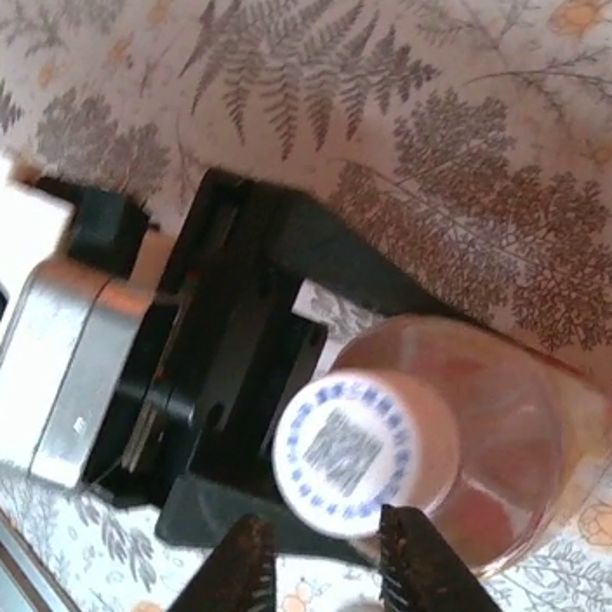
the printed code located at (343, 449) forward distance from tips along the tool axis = 2.4 cm
